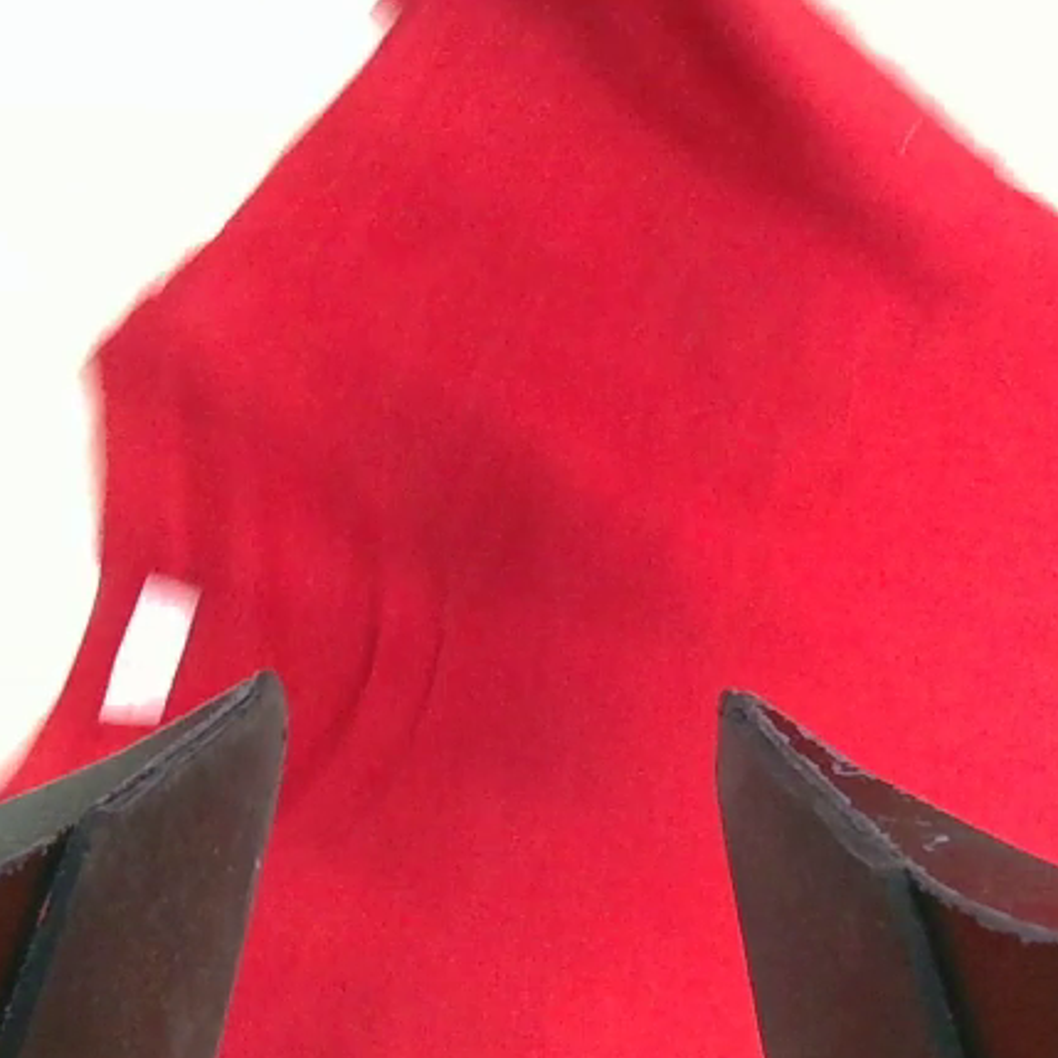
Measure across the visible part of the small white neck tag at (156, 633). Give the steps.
Real span ~ 4.5 cm
Edge pixels: (127, 723), (174, 580)
Span in pixels = sqrt((174 - 127)**2 + (723 - 580)**2) = 151 px
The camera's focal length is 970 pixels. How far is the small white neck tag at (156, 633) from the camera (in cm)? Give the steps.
Depth = focal length * real span / span in pixels = 970 * 4.5 / 151 = 28.9 cm
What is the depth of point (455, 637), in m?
0.293
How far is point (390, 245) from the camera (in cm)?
26.3
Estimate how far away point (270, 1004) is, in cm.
31.3
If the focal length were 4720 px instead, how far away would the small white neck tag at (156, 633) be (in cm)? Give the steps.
Depth = focal length * real span / span in pixels = 4720 * 4.5 / 151 = 140.7 cm
